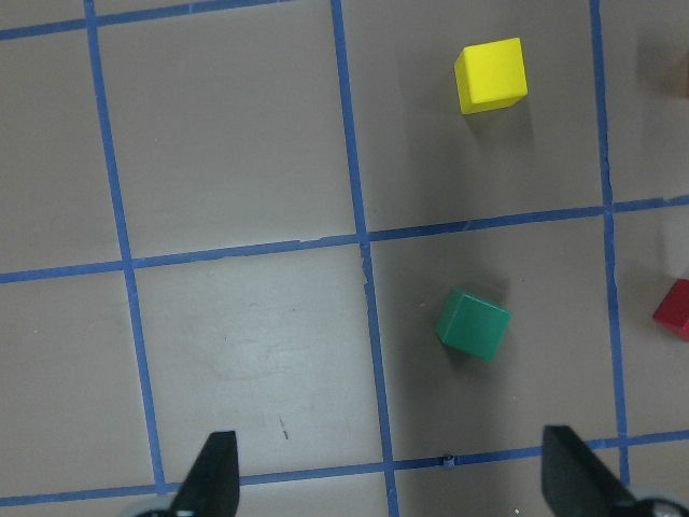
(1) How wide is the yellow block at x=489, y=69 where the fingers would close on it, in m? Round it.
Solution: 0.06 m
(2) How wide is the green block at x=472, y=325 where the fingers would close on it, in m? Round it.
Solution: 0.06 m
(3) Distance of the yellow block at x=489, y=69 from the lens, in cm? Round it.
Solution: 44 cm
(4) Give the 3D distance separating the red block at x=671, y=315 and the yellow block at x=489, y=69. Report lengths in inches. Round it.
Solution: 12 in
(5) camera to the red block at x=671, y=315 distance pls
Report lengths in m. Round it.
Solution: 0.48 m
